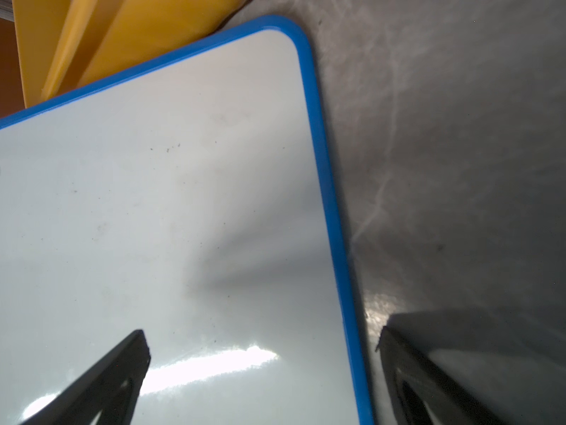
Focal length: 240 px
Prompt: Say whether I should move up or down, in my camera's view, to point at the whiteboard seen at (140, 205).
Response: up

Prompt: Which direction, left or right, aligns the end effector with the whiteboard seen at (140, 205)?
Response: left

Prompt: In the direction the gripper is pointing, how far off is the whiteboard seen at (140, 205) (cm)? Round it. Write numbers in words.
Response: six centimetres

